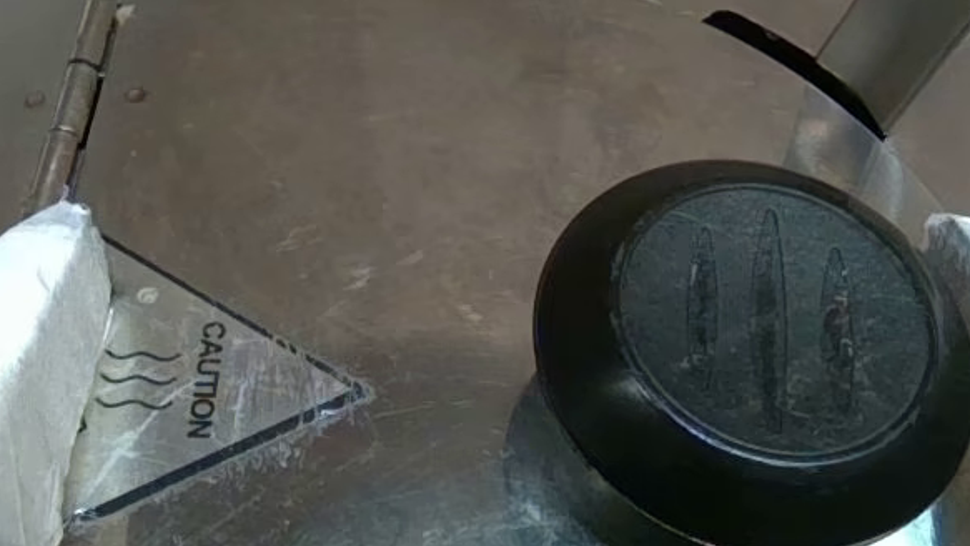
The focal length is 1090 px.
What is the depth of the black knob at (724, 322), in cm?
11.2
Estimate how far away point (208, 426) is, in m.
0.127
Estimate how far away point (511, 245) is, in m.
0.143
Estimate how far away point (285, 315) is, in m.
0.136
